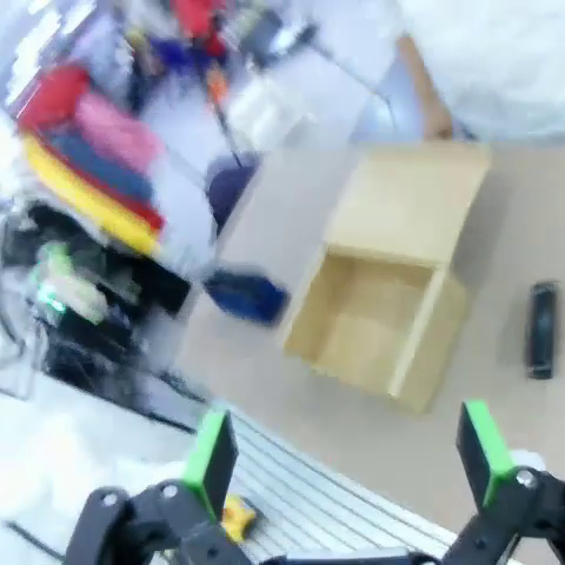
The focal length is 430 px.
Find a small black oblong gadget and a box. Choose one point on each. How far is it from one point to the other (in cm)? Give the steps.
Small black oblong gadget: at (544, 293), depth ~ 49.5 cm
Box: at (381, 303), depth ~ 68.6 cm
Difference across the image ~ 19.0 cm
Depth difference = 68.6 - 49.5 = 19.1 cm
Distance = sqrt(difference across the image**2 + depth difference**2) = sqrt(19.0**2 + 19.1**2) = 26.9 cm
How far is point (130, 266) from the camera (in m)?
1.87
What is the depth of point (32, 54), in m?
3.88
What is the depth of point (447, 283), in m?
0.55
